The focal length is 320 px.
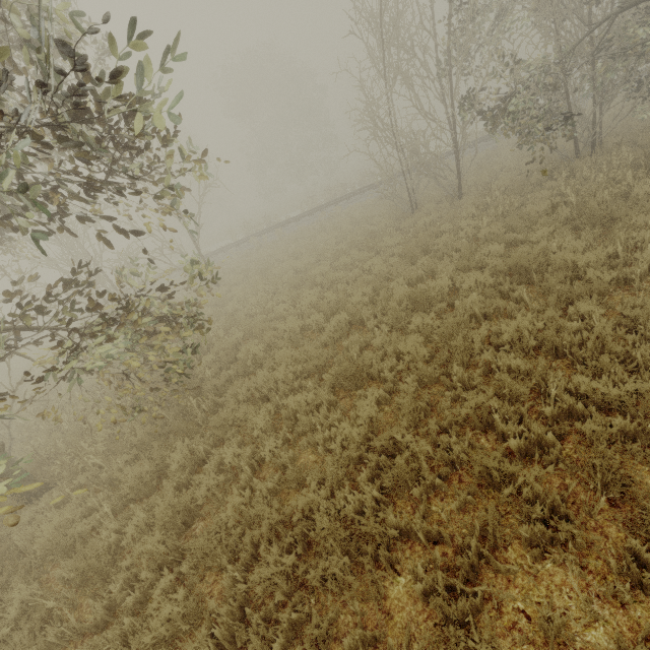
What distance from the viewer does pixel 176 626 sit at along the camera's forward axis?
349 cm

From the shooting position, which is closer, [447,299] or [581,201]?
[447,299]

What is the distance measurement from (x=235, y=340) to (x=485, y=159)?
56.4 ft

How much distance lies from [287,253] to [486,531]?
52.8ft

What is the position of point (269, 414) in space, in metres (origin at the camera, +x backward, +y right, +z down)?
(-5.70, -0.97, 1.58)

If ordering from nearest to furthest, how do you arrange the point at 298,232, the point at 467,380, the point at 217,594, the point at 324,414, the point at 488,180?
the point at 217,594 < the point at 467,380 < the point at 324,414 < the point at 488,180 < the point at 298,232

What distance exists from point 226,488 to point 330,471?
1835 mm

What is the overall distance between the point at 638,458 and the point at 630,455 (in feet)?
0.34

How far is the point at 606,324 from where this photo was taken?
478 cm

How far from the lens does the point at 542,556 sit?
3004 mm

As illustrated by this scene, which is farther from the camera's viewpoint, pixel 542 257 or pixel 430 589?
pixel 542 257

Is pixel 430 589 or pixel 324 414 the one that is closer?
pixel 430 589

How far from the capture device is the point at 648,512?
278 centimetres

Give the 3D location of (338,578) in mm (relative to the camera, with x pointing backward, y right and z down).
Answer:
(-3279, 138, 2557)

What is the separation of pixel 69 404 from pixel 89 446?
3215 mm

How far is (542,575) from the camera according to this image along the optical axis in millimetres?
2939

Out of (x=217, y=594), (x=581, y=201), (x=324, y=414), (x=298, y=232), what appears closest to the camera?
(x=217, y=594)

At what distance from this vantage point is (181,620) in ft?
11.6

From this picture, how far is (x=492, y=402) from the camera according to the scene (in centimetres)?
406

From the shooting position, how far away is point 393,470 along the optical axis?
391 cm

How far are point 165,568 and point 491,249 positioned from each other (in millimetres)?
8813

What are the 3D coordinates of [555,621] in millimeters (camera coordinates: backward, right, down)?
(-2512, 1778, 2288)

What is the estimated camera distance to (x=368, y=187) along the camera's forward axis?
2447 cm
